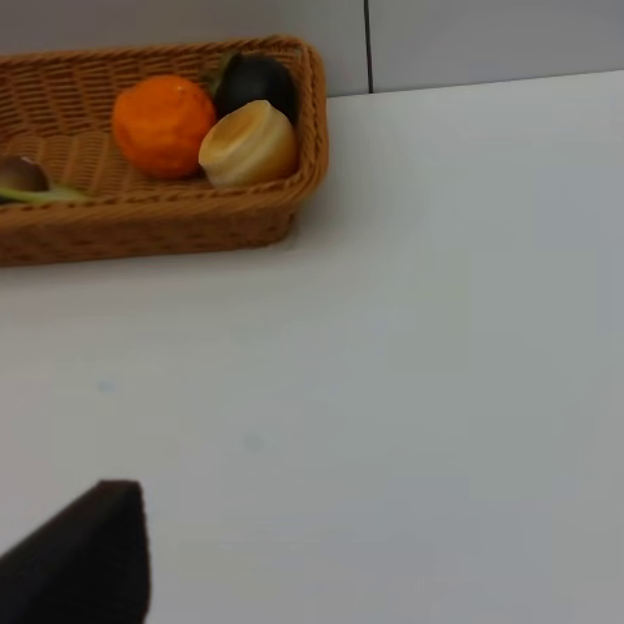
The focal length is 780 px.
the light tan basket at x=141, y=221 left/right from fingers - 0.153 m left
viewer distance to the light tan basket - 0.482 m
